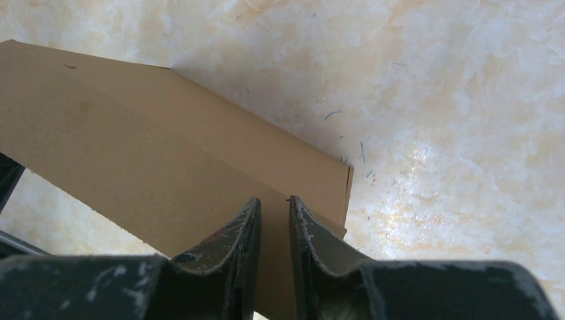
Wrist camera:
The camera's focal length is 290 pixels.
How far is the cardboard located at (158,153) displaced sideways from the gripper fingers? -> Left by 67 mm
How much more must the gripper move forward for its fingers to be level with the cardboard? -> 30 mm
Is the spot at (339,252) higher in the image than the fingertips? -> No
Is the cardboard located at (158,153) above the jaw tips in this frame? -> Yes
